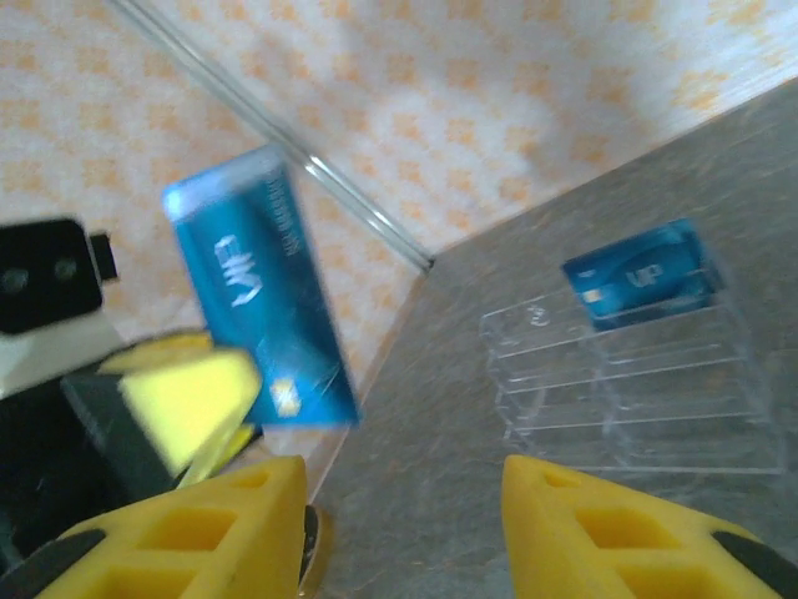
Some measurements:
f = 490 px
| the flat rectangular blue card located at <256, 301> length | 8.7 cm |
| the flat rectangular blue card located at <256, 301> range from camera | 15.3 cm |
